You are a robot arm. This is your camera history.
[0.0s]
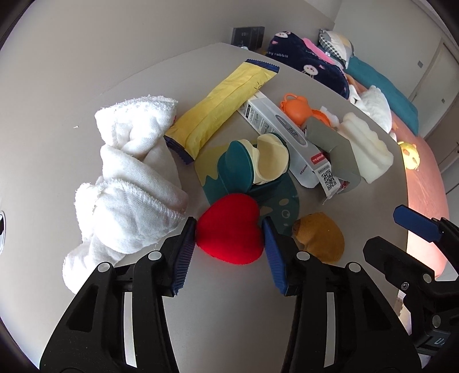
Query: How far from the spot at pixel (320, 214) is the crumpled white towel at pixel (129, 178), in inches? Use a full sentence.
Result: The direct distance between the crumpled white towel at pixel (129, 178) and the spot at pixel (320, 214) works out to 5.2 in.
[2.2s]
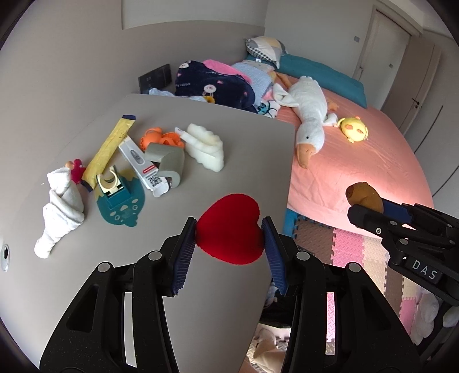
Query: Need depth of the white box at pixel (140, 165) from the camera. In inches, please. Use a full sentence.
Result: The distance between the lens and the white box at pixel (140, 165) is 9.2 in.
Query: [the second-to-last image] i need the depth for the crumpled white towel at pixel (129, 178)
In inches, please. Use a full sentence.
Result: The crumpled white towel at pixel (129, 178) is at a depth of 3.3 in.
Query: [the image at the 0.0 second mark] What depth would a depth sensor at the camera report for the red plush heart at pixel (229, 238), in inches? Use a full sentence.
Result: The red plush heart at pixel (229, 238) has a depth from the camera of 4.0 in.
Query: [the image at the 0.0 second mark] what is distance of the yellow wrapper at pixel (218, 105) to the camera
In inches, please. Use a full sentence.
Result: The camera is separated from the yellow wrapper at pixel (218, 105) by 6.0 in.
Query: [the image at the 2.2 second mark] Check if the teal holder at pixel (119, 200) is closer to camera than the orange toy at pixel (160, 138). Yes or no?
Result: Yes
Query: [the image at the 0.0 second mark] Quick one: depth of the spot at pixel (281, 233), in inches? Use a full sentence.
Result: Looking through the camera, the spot at pixel (281, 233) is about 5.3 in away.
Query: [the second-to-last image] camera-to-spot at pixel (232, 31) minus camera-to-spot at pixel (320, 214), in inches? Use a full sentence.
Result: The depth of the spot at pixel (232, 31) exceeds that of the spot at pixel (320, 214) by 8.4 in.
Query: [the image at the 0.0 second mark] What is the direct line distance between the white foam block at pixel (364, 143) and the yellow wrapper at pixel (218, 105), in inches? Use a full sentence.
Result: The segment joining the white foam block at pixel (364, 143) and the yellow wrapper at pixel (218, 105) has a length of 6.5 in.
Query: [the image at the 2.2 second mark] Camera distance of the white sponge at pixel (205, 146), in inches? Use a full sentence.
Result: The distance from the camera to the white sponge at pixel (205, 146) comes out to 9.5 in.
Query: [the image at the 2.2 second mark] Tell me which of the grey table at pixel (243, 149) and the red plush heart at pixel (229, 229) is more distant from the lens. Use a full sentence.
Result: Of the grey table at pixel (243, 149) and the red plush heart at pixel (229, 229), the one farther from the camera is the grey table.
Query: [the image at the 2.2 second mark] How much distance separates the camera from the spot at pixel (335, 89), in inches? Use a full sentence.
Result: In camera coordinates, the spot at pixel (335, 89) has a depth of 56.4 in.
